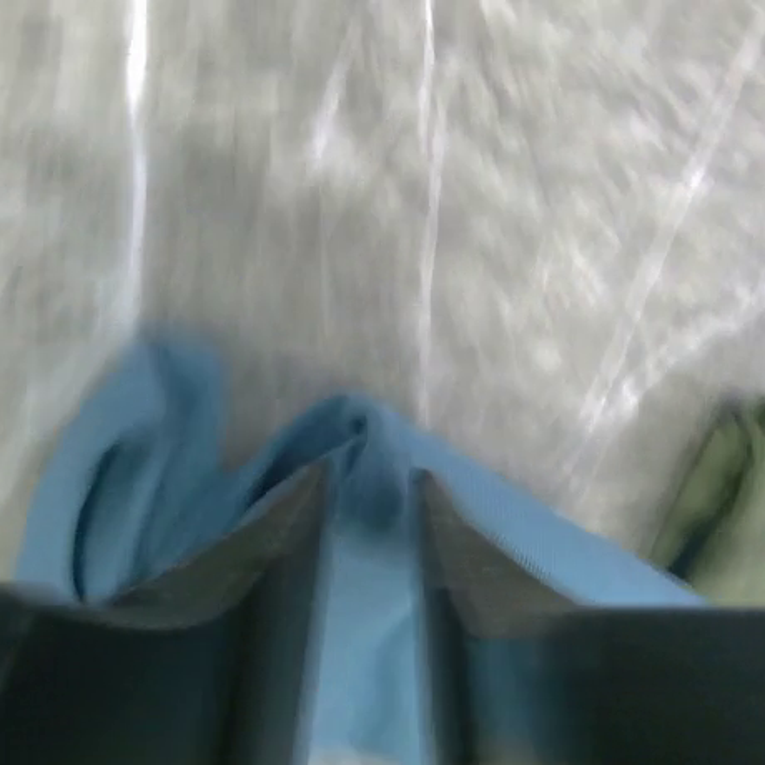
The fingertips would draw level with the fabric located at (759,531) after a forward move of 4.3 inches.
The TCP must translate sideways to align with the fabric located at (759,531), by 8.7 inches right.
